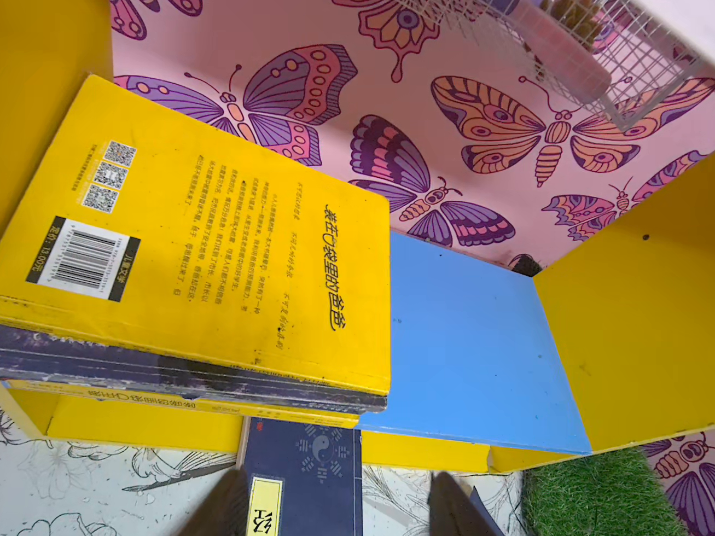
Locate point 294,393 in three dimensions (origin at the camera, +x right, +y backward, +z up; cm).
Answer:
(-3.7, -20.6, -6.7)

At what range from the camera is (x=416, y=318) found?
359 millimetres

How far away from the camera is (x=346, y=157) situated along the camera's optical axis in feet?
1.820

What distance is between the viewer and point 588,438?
38.7cm

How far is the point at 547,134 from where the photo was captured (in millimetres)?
555

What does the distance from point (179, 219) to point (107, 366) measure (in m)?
0.080

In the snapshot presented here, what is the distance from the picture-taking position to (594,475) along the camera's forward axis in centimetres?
50.9

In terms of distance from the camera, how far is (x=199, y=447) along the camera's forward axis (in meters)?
0.337

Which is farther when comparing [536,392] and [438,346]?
[536,392]

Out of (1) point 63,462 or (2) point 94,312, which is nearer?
(2) point 94,312

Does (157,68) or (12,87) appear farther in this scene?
(157,68)

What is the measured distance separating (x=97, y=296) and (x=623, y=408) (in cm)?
44.3

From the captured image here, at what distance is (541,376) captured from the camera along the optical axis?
0.403 meters

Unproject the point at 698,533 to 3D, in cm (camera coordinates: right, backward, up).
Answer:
(50.6, -55.7, -37.1)

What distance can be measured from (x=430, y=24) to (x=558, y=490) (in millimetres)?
576

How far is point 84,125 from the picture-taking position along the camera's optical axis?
0.199 metres

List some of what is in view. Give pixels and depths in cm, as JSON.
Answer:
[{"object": "dark book", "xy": [173, 372], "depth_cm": 18.0}, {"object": "yellow book", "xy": [197, 246], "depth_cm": 20.1}]

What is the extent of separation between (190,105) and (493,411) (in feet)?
1.592
